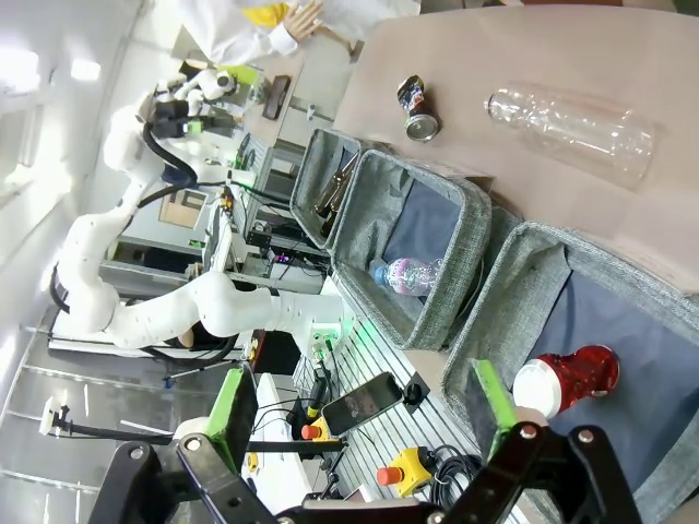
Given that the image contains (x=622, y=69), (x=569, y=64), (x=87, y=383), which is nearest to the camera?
(x=622, y=69)

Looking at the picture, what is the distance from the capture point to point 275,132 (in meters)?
2.050

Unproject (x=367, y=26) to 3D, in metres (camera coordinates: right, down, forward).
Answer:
(0.048, -0.686, 0.970)

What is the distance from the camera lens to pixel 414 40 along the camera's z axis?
74.9 centimetres

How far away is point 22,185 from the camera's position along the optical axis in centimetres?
244.9

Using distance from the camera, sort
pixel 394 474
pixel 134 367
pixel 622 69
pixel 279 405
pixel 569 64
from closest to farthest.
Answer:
pixel 622 69
pixel 569 64
pixel 394 474
pixel 279 405
pixel 134 367

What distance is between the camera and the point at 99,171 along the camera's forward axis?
179.19 inches

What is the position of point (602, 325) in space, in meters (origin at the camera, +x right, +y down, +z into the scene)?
(0.251, 0.056, 0.336)

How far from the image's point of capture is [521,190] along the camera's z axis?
0.470 meters

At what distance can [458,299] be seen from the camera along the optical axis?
1.553ft

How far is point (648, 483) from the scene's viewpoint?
0.800 feet

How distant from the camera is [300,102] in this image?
7.953 ft

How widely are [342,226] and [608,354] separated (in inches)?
19.27

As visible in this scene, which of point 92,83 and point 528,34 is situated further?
point 92,83

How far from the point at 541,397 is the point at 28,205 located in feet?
13.087

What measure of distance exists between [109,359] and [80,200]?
2.290m

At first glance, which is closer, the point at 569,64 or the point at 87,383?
the point at 569,64

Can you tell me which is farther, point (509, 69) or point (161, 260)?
point (161, 260)

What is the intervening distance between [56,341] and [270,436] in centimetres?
308.9

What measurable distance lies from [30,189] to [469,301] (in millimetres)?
3830

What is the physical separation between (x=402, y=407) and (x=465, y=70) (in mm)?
682

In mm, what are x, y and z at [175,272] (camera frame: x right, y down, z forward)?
(-2626, 39, 5535)

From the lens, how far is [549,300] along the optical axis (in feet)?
1.299
